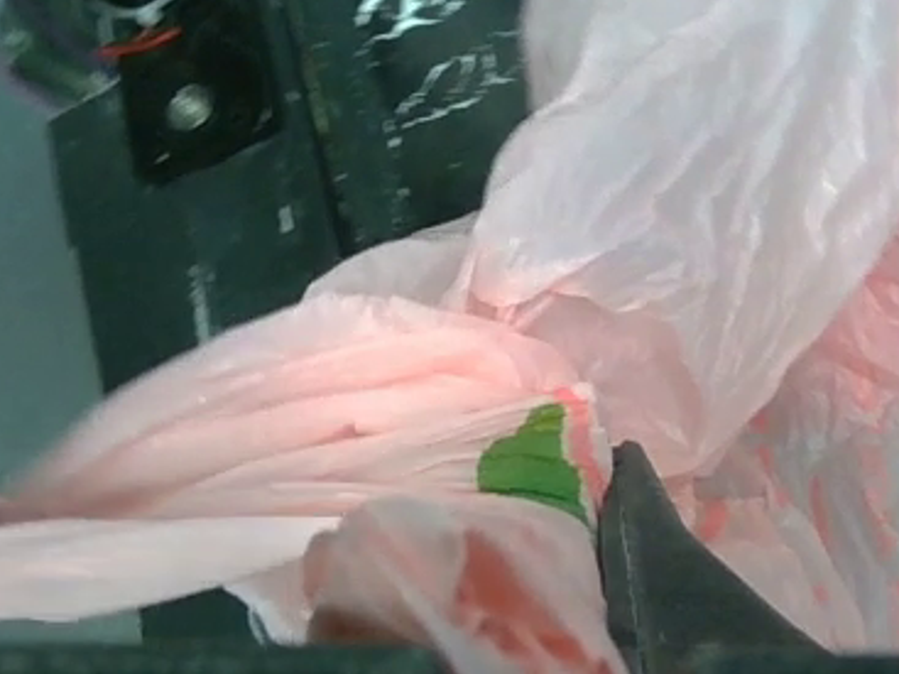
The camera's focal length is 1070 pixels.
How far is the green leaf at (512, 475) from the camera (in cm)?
12.7
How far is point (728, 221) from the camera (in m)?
0.173
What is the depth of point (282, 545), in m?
0.120
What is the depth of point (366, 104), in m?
0.425
